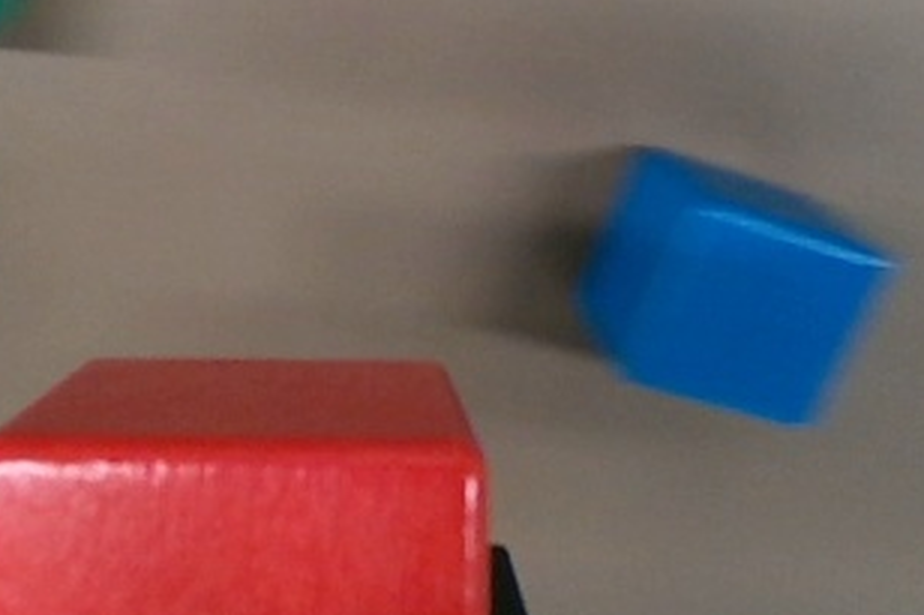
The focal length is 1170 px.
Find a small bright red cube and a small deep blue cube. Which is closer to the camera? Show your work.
Small bright red cube: at (229, 613), depth ≈ 12.8 cm
Small deep blue cube: at (736, 280), depth ≈ 27.4 cm
Comparison: 12.8 < 27.4
Closer: small bright red cube
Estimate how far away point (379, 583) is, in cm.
12.7
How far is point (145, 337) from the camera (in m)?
0.327
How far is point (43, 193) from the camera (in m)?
0.314
